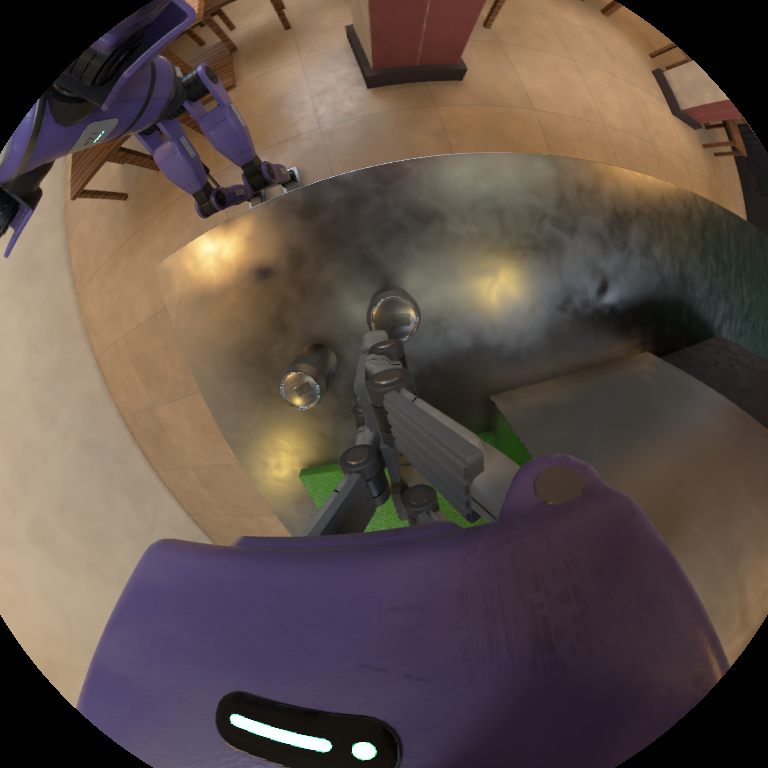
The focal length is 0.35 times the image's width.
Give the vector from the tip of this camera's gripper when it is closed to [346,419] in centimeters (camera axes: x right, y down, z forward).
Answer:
(-7.0, 5.4, 34.0)

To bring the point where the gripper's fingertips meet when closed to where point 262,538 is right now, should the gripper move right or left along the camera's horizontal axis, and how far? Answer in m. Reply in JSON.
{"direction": "left", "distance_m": 0.025}

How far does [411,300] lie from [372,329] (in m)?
0.056

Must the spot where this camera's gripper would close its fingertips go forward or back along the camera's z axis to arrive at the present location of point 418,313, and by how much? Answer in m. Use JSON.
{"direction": "forward", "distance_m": 0.152}

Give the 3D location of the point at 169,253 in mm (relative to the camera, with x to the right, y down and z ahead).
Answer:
(-1273, -775, 1112)

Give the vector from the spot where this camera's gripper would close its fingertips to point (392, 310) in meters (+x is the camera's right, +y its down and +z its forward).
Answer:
(0.008, -0.092, 0.145)

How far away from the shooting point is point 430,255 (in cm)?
37.0

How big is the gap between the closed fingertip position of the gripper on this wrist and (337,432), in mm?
373

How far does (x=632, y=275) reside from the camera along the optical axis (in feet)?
1.172

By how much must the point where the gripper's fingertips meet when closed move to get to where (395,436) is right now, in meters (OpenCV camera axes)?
(0.002, 0.004, -0.071)

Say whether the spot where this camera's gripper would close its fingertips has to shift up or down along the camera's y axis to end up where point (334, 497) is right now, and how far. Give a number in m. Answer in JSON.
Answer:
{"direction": "down", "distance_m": 0.025}

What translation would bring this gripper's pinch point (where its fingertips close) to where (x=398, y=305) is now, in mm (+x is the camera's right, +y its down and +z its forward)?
(14, -98, 143)

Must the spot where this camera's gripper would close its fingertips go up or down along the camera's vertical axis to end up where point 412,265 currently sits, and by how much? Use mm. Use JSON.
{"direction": "up", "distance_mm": 189}

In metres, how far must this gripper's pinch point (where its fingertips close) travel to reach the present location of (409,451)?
0.078

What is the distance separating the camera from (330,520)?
7.0 centimetres

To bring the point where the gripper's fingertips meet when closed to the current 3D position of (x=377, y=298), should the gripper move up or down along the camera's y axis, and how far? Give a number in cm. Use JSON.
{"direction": "up", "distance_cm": 10.7}

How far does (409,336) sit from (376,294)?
7.4 centimetres

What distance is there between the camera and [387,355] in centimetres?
10.8

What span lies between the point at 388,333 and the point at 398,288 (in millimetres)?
74

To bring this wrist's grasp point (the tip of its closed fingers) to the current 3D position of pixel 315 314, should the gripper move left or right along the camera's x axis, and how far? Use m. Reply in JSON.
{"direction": "left", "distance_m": 0.110}
